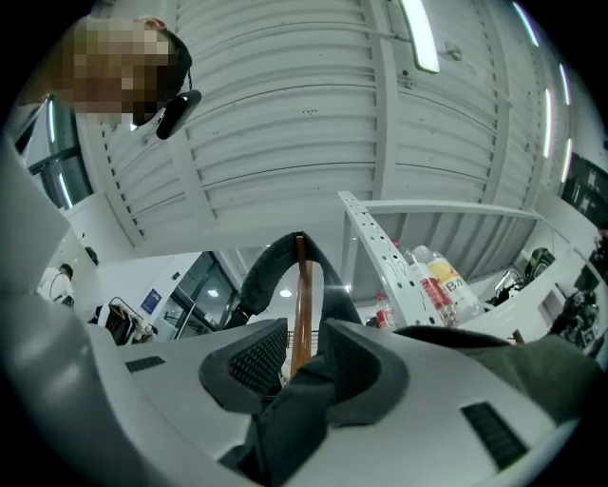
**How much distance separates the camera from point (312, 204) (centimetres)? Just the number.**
142.9

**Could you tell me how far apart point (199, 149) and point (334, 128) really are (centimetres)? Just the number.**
129.2

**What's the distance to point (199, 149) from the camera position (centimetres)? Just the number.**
105.7

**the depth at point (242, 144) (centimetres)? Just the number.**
107.5

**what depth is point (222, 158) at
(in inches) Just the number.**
44.7

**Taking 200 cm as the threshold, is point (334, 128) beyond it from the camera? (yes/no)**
no

